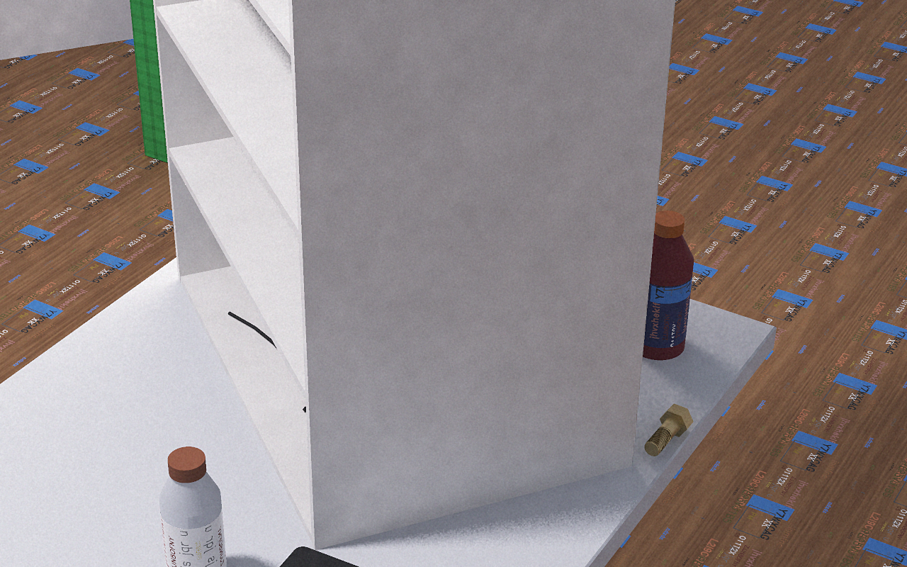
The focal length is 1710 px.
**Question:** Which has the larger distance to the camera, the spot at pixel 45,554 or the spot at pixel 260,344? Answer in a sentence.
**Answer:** I'd go with the spot at pixel 260,344.

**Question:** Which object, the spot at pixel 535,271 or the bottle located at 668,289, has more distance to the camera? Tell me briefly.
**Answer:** Farther: the bottle located at 668,289

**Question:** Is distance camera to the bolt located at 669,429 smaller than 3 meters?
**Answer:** yes

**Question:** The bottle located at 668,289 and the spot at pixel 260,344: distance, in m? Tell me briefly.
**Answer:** Looks like 0.41 meters.

